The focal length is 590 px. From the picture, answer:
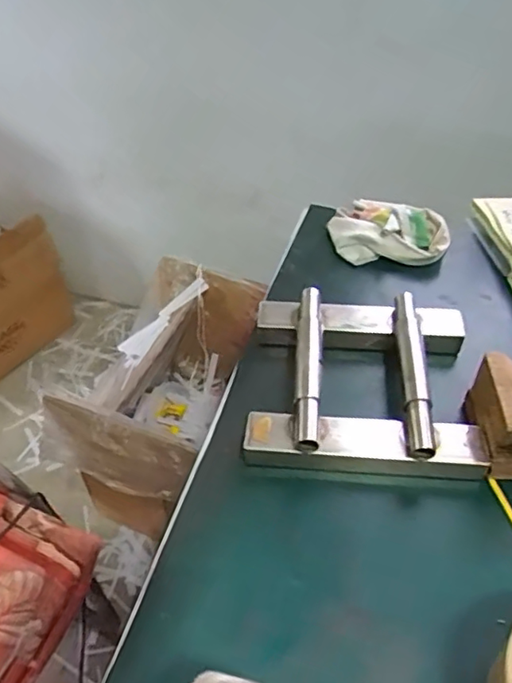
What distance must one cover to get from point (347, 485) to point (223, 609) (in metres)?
0.138

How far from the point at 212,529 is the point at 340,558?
10.2 cm

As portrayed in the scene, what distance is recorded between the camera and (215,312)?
117.0 cm

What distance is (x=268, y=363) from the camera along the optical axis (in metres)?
0.568

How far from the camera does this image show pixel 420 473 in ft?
1.580

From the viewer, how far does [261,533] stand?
0.453m

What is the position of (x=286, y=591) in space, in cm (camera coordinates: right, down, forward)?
(2.2, 18.1, 42.2)

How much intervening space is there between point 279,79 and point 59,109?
0.599 metres

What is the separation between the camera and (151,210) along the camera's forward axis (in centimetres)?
150.5

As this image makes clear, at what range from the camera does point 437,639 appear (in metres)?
0.398

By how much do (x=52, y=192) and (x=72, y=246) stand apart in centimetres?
14.3

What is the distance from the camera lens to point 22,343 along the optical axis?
4.750 ft

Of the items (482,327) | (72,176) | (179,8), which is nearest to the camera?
(482,327)

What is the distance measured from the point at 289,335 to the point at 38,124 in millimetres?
1127

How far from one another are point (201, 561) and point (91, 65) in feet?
4.062

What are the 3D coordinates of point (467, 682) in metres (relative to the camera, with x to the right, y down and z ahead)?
(0.137, 0.221, 0.377)

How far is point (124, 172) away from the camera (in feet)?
4.825

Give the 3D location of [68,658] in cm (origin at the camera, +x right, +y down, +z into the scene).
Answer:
(-32.8, 55.5, 101.9)

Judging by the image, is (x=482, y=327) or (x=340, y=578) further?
(x=482, y=327)

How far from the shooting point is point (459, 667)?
0.384 metres

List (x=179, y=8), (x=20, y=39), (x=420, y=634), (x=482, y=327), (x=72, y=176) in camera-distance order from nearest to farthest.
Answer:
(x=420, y=634)
(x=482, y=327)
(x=179, y=8)
(x=20, y=39)
(x=72, y=176)

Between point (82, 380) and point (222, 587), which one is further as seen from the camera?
point (82, 380)

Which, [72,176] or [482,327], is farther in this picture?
[72,176]
